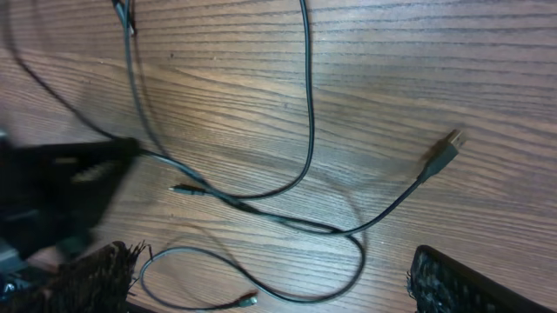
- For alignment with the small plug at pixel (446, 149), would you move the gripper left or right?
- right
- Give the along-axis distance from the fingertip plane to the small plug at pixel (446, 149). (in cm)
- 13.8 cm
